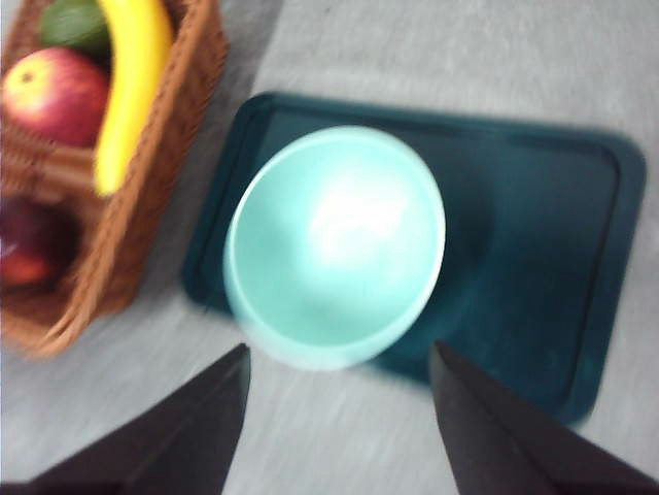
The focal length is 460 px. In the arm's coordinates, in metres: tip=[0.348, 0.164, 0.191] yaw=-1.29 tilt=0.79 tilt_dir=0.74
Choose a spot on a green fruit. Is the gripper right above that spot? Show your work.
Green fruit: pixel (75, 23)
Where the gripper would land: (450, 381)
Offset right in the image ~ -0.241 m
Offset up in the image ~ 0.252 m
Image right, in the arm's axes = (cos(yaw), sin(yaw)) = (cos(-1.29), sin(-1.29)) = (0.277, -0.961)
Image up, in the arm's axes = (-sin(yaw), cos(yaw)) = (0.961, 0.277)
Move = offset right * image right + offset up * image up = -0.241 * (0.277, -0.961) + 0.252 * (0.961, 0.277) = (0.175, 0.301) m
Goal = tip + move = (0.348, 0.164) + (0.175, 0.301) = (0.523, 0.465) m
Length of the move = sqrt(0.175**2 + 0.301**2) = 0.348 m
Lined up (within 0.02 m)? 0.348 >= 0.02, so no
